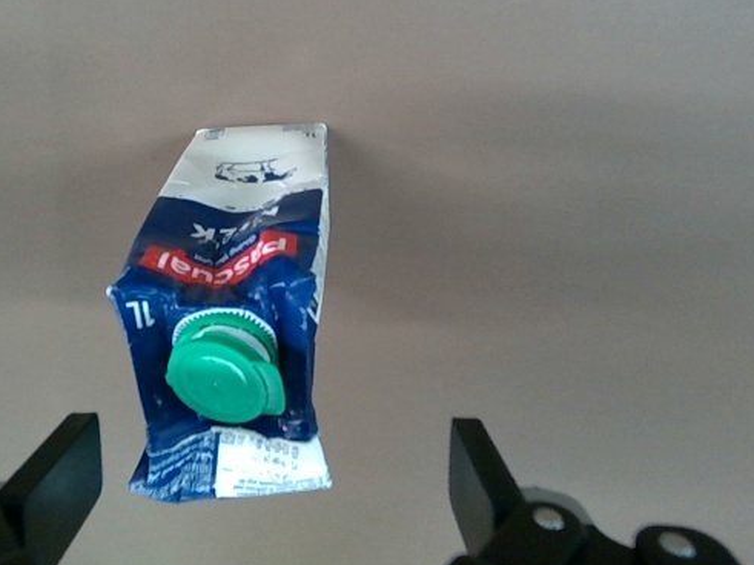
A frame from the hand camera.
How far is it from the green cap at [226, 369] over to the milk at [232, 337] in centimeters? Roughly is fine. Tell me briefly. Somewhere around 1 centimetre.
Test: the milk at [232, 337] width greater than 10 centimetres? no
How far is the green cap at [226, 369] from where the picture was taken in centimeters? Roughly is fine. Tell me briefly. About 16 centimetres.
